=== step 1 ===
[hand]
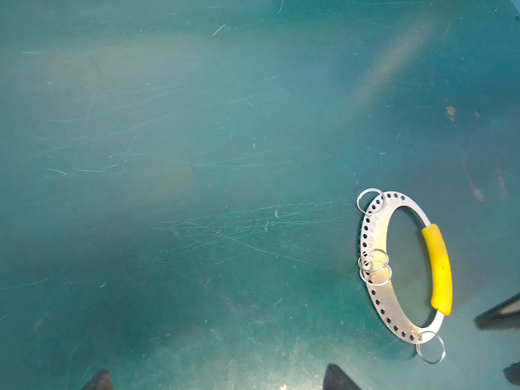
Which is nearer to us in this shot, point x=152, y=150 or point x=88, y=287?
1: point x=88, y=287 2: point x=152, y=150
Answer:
1
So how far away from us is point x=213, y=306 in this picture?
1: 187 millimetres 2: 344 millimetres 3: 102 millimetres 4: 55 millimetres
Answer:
1
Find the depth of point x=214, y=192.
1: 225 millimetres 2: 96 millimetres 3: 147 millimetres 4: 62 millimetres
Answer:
1
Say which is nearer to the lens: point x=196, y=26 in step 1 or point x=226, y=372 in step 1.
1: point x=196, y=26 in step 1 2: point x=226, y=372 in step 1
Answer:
2
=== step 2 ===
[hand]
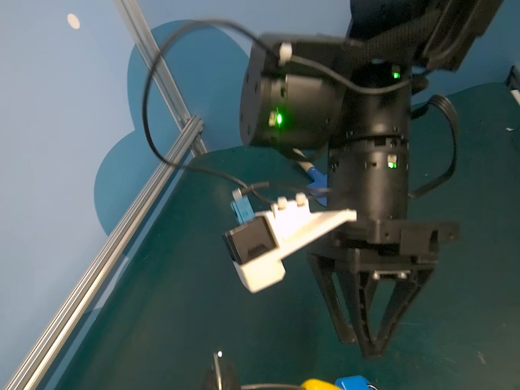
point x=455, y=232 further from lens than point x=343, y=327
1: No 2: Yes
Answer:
1
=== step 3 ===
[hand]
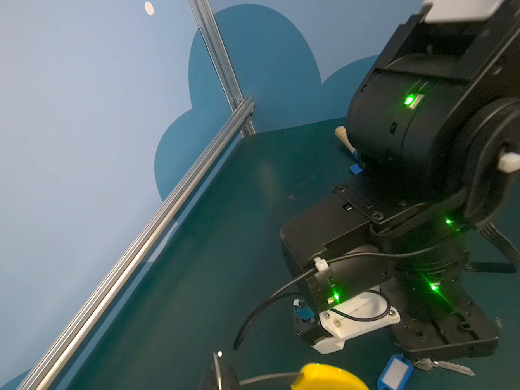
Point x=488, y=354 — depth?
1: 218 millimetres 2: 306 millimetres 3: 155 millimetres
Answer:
1
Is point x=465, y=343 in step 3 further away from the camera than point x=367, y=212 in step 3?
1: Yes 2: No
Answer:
1
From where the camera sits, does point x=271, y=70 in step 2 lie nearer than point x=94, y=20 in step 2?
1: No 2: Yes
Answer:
2
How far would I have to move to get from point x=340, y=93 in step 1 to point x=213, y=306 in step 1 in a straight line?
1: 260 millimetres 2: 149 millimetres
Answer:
1
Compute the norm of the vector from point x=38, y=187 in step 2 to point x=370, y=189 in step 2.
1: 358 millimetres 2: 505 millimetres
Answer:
2
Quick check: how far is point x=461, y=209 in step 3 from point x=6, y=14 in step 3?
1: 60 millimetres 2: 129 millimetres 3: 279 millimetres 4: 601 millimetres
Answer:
4
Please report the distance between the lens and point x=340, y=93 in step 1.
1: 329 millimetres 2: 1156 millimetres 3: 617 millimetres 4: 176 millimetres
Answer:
1
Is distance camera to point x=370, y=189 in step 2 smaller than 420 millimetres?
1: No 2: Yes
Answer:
2
